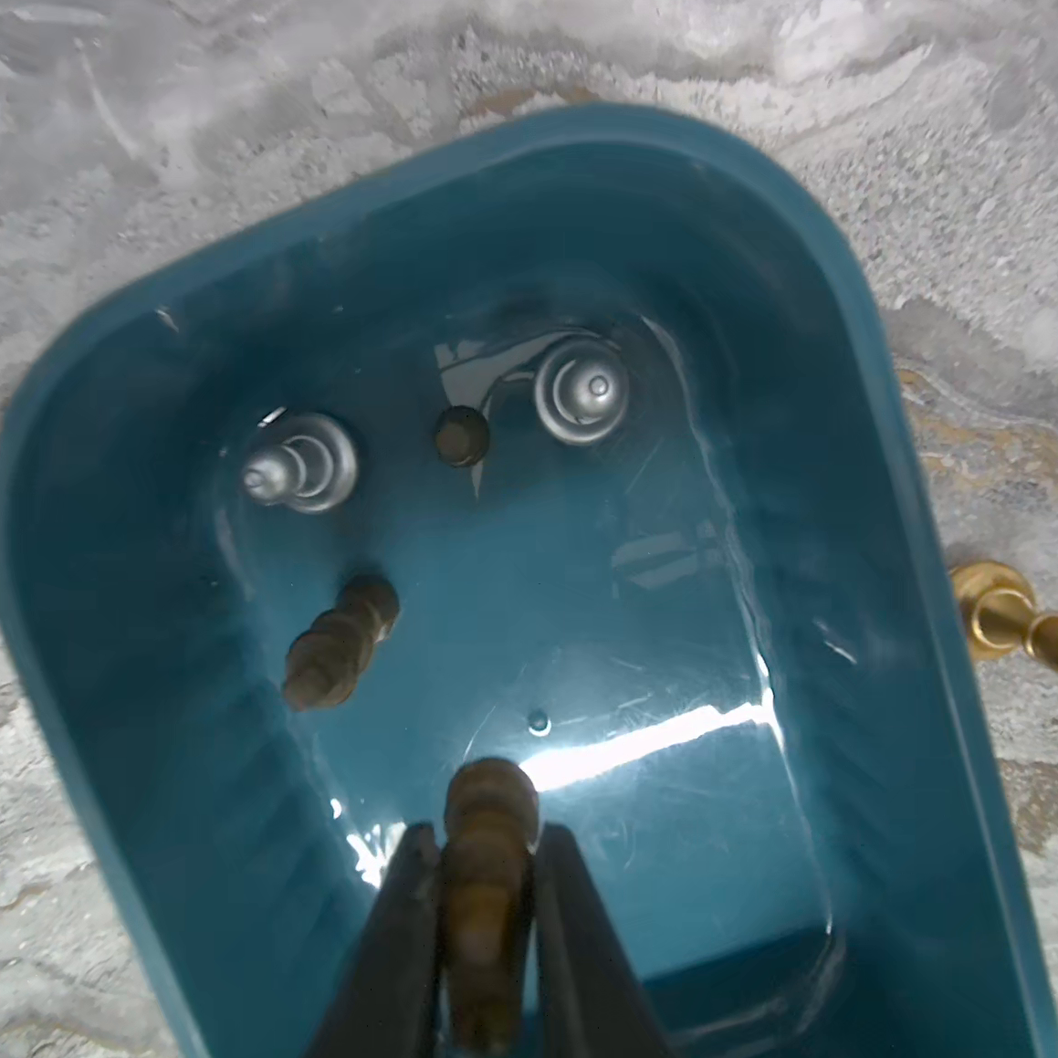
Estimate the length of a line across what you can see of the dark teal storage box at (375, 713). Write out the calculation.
Physical size ≈ 16.1 cm
Edges: (69, 794), (942, 566)
Size in the image = √((942 - 69)² + (794 - 566)²) = 902 px
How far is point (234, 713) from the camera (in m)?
0.162
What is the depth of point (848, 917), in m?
0.172
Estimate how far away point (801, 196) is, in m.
0.096
